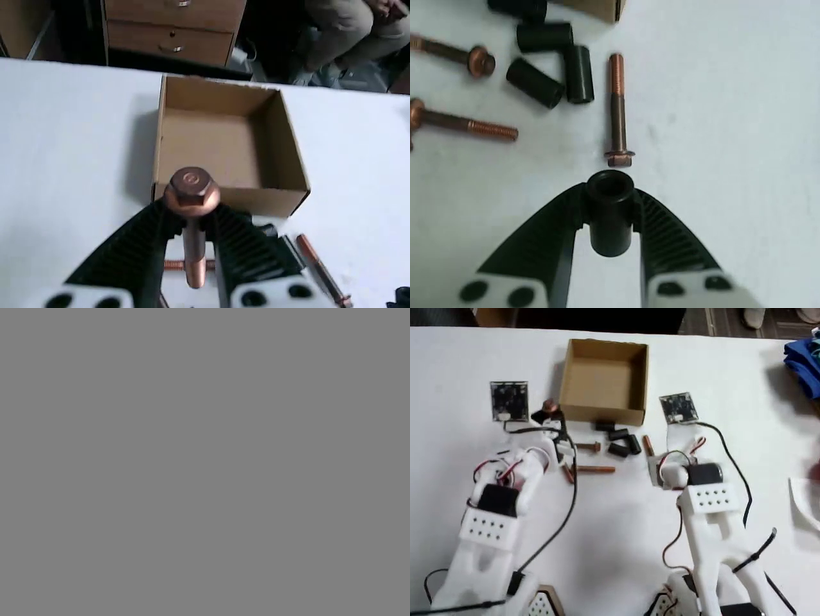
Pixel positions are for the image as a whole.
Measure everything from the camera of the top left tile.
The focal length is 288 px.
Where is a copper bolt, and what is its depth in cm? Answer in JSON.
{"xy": [191, 195], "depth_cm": 11.2}
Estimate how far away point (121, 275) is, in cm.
8.3
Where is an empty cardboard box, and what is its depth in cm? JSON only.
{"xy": [284, 151], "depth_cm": 33.4}
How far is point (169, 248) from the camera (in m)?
0.273
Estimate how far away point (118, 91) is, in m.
0.396
